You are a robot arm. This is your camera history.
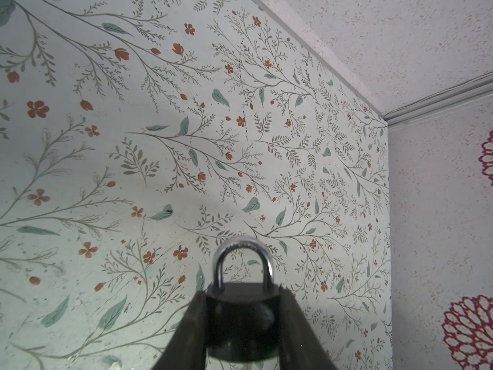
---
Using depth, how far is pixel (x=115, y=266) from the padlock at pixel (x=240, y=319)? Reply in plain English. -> About 0.190m.
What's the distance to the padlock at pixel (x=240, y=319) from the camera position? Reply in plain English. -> The camera is 0.086m from the padlock at pixel (x=240, y=319).
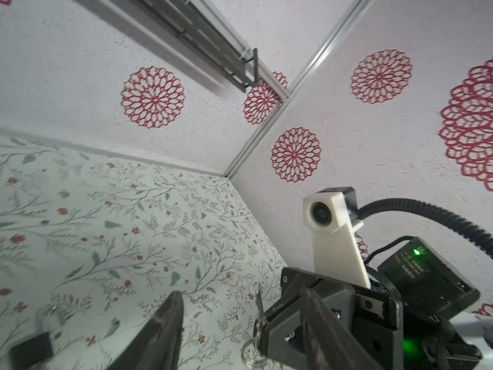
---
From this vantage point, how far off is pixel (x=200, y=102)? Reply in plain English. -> About 0.652m.
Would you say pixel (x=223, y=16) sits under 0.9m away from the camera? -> yep
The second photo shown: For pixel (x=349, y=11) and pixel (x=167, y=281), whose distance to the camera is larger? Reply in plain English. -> Pixel (x=349, y=11) is more distant.
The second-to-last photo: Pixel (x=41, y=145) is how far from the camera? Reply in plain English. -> I'd say 0.196m.
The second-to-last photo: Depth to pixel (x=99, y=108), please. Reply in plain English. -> Somewhere near 0.226m.
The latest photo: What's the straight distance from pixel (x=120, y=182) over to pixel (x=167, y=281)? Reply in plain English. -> My estimate is 0.261m.
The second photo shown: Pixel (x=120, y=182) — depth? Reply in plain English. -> The camera is 0.508m from pixel (x=120, y=182).
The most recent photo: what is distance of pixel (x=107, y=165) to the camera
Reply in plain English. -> I'd say 0.517m.
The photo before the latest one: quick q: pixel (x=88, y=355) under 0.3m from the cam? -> yep
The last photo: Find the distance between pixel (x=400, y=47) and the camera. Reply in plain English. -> It's roughly 0.633m from the lens.
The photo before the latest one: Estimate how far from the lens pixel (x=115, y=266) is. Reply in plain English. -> I'd say 0.216m.
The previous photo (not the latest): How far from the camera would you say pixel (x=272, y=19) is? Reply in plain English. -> I'd say 0.406m.
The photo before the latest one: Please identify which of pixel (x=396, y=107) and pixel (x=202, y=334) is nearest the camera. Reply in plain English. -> Pixel (x=202, y=334) is nearer.
